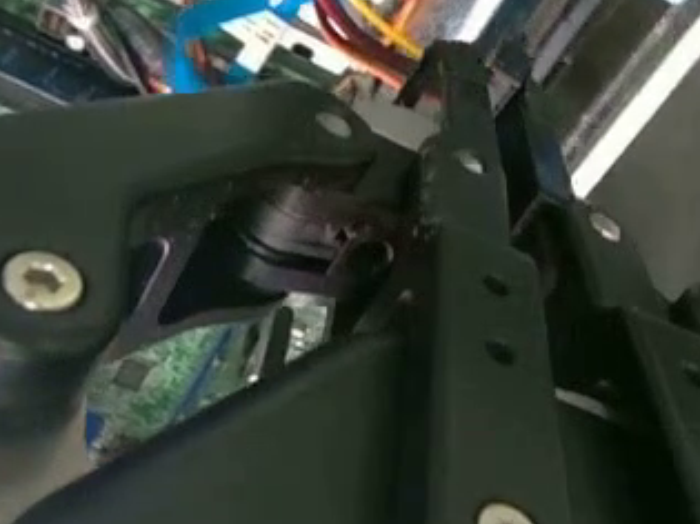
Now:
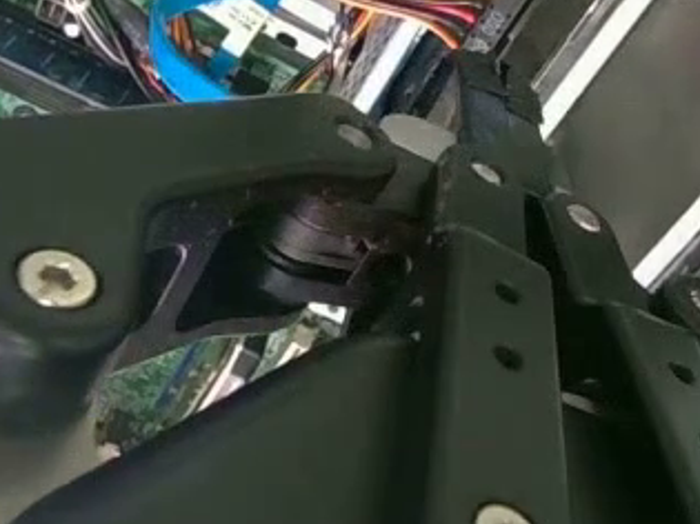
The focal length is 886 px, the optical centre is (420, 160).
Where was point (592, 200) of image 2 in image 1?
[632, 224]
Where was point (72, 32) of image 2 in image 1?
[75, 44]
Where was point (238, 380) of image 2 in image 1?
hidden
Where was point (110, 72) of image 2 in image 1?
[115, 87]
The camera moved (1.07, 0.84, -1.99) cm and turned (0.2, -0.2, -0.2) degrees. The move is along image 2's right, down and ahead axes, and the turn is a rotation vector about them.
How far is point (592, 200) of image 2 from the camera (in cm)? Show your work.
Match in image 1: (632, 224)
Lens distortion: small
Corrected for the turn = (632, 224) rotated by (-0.2, 0.2, 0.2) degrees = (635, 228)
Disparity in x = 635 - 592 = 43 px
Pixels from centre = 635 - 420 = 215 px
Depth = (focal length * move right - pixels from centre * move ahead) / disparity = (886 * 1.07 - 215 * (-1.99)) / 43 = (948.02 - (-427.85)) / 43 = 1375.87 / 43 = 32.0 cm
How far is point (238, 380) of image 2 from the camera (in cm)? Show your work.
Match in image 1: hidden, so can't triangulate
Estimated depth ~ 34.9 cm
